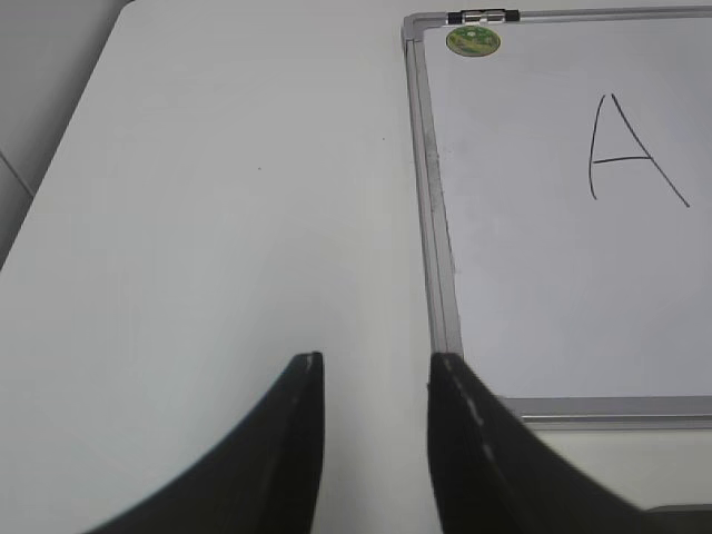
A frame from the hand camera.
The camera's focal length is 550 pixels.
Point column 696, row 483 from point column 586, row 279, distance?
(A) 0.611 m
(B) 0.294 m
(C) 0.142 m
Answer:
C
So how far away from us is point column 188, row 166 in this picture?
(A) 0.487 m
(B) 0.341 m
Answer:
A
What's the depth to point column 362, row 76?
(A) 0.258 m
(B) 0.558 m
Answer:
B
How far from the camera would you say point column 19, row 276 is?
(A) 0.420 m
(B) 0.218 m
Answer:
A
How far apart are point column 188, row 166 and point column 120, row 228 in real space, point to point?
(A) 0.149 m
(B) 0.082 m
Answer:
B
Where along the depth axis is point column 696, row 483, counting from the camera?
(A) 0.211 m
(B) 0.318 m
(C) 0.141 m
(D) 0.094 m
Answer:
B
